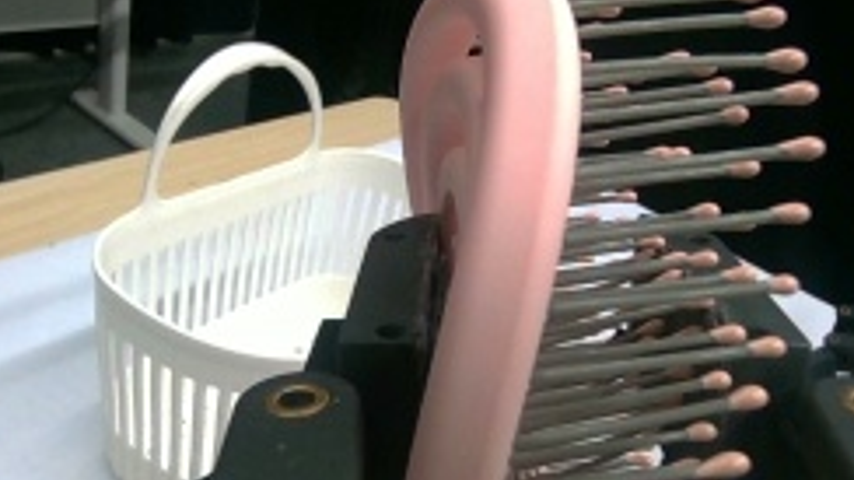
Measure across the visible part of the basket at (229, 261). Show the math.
True size ≈ 16.0 cm
Edges: (108, 444), (321, 106)
Size in pixels = √((321 - 108)² + (444 - 106)²) = 400 px
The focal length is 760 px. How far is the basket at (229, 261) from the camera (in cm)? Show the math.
Depth = focal length · true size / size in pixels = 760 · 16.0 / 400 = 30.4 cm
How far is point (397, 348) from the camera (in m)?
0.08
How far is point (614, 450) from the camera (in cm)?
8.3
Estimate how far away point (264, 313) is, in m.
0.36
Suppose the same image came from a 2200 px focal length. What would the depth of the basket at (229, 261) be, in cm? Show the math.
Depth = focal length · true size / size in pixels = 2200 · 16.0 / 400 = 88.0 cm
